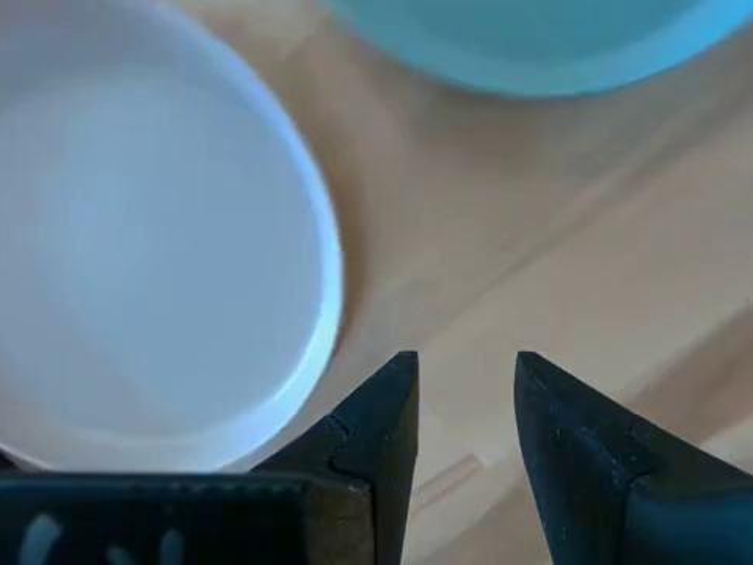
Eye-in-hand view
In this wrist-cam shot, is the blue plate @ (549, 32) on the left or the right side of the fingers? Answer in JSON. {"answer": "right"}
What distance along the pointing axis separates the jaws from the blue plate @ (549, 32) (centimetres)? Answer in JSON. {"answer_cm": 9}
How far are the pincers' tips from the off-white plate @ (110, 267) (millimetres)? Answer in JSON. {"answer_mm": 170}
